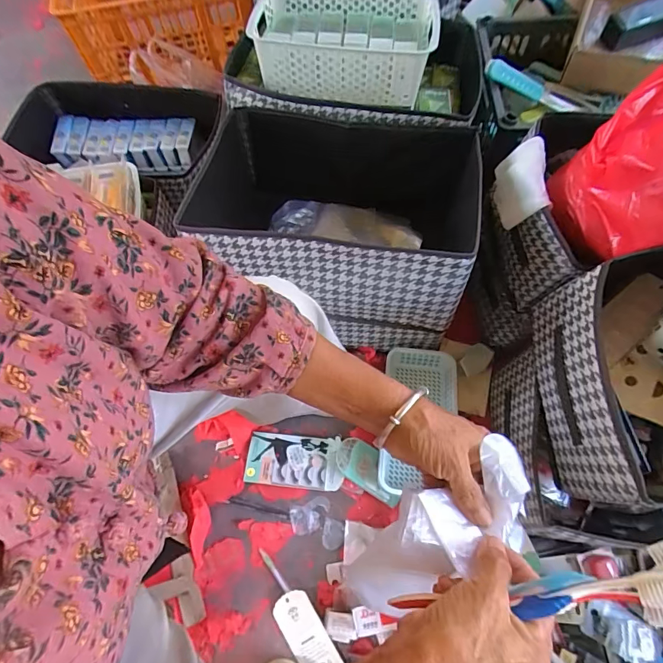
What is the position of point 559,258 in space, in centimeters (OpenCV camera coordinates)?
(33.1, -10.5, 59.9)

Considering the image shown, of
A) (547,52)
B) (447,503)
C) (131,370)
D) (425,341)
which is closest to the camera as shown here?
(131,370)

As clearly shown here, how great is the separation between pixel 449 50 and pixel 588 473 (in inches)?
32.15

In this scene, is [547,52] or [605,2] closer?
[605,2]

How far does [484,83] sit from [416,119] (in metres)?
0.277

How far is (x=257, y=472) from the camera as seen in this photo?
0.753 m

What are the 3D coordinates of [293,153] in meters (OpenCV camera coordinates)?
(-0.068, -0.322, 0.743)

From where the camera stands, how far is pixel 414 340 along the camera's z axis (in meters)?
0.785

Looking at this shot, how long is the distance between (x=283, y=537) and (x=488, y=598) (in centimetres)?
54.2

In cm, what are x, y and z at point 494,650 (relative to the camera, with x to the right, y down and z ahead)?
(9.5, 18.6, 24.0)

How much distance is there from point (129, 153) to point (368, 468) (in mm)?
885

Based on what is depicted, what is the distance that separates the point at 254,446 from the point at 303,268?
36.9 cm

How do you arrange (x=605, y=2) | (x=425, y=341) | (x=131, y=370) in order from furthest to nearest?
1. (x=605, y=2)
2. (x=425, y=341)
3. (x=131, y=370)

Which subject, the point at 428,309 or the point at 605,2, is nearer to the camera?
the point at 428,309

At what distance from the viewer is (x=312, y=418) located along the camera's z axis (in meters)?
0.808

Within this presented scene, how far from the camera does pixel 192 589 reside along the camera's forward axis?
66.2 cm

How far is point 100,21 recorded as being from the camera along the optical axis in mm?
924

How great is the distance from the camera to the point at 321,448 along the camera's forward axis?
767 millimetres

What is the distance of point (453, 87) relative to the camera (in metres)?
0.822

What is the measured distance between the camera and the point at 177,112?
1012 millimetres

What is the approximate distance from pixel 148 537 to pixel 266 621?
489 mm

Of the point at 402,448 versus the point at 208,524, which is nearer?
the point at 402,448

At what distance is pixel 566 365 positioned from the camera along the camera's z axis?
1.759ft
